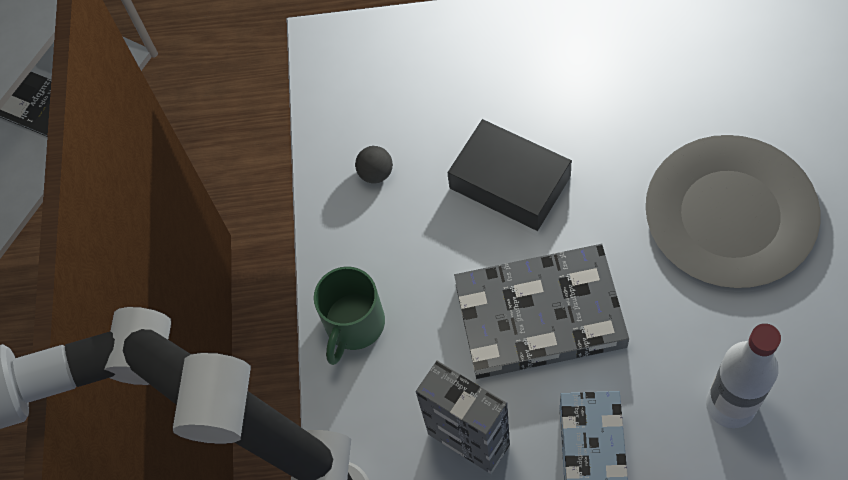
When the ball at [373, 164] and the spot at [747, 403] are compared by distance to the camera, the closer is the spot at [747, 403].
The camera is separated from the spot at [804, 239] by five feet.
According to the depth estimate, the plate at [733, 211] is five feet from the camera.
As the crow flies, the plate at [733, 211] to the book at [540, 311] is one foot.
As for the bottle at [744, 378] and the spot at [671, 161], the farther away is the spot at [671, 161].
